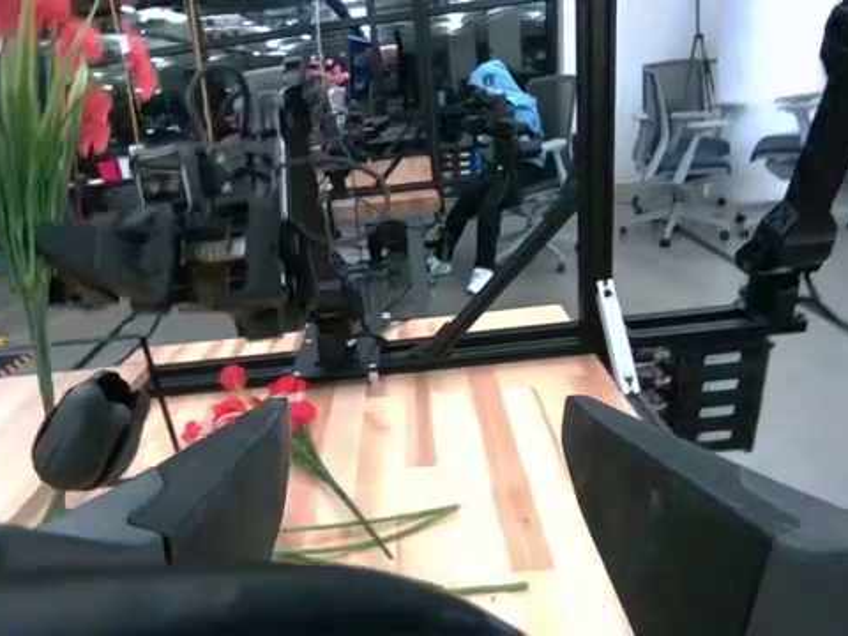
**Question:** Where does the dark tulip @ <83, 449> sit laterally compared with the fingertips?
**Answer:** 111 mm left

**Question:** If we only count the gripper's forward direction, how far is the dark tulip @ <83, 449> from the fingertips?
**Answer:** 70 mm

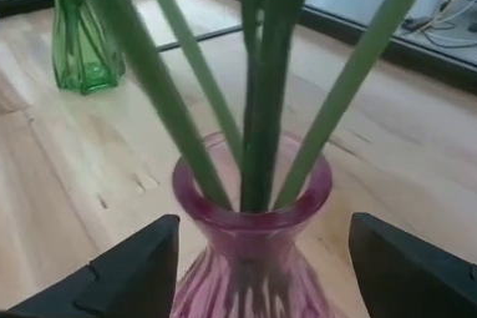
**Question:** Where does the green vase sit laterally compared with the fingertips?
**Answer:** 138 mm left

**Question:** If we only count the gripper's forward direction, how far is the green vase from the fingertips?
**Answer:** 275 mm

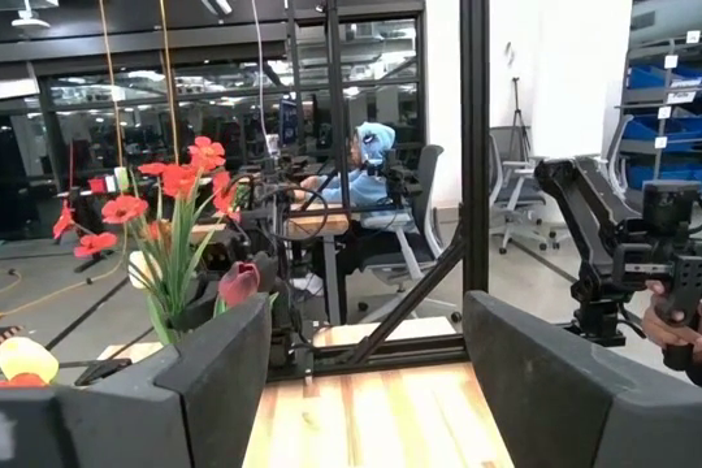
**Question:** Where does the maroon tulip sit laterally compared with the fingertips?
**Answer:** 97 mm left

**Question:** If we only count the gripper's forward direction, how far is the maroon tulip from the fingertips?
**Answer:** 265 mm

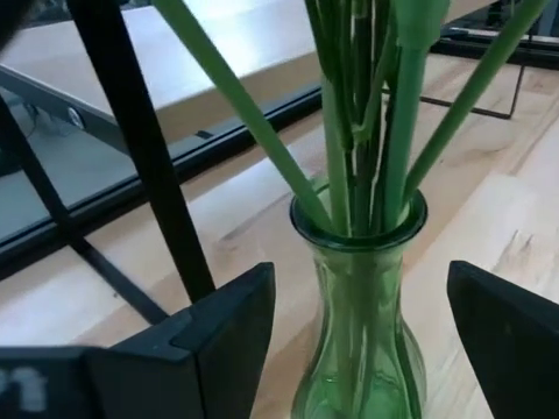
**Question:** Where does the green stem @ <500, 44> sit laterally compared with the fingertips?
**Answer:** 22 mm right

